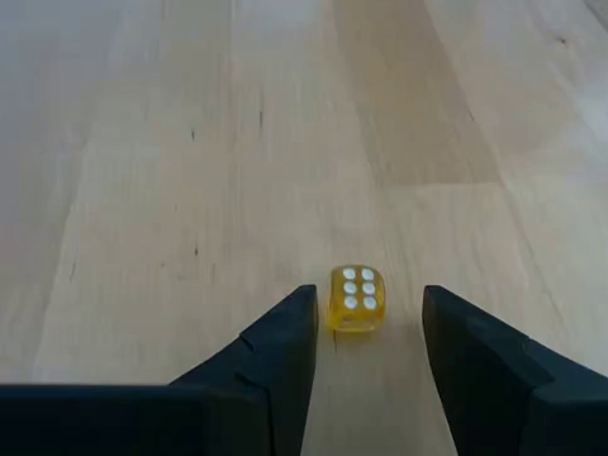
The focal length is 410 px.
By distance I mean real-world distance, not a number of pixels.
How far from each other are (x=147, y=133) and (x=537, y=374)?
0.15 meters

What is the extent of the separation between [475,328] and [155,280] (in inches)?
3.72

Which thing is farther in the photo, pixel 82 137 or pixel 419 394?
pixel 82 137

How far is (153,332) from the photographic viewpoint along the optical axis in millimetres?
119

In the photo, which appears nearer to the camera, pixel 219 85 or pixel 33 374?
pixel 33 374

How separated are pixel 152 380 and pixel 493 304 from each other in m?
0.10

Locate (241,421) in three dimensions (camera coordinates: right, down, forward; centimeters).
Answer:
(-0.7, 2.3, 4.8)

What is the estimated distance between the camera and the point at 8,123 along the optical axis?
0.16 m

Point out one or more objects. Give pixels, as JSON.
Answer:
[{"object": "tiny clear-yellow die", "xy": [356, 300]}]

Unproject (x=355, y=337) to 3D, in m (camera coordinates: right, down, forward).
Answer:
(0.015, 0.032, 0.118)

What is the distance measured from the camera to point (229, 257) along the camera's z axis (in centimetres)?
13.1

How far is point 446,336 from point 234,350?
1.77 inches

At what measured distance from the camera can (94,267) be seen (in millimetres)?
129

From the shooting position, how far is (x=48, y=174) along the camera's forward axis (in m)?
0.15

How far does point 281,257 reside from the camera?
13.2 cm

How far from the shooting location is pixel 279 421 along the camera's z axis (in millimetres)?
66

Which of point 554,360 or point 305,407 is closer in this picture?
point 554,360

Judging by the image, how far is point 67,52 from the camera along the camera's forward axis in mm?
186
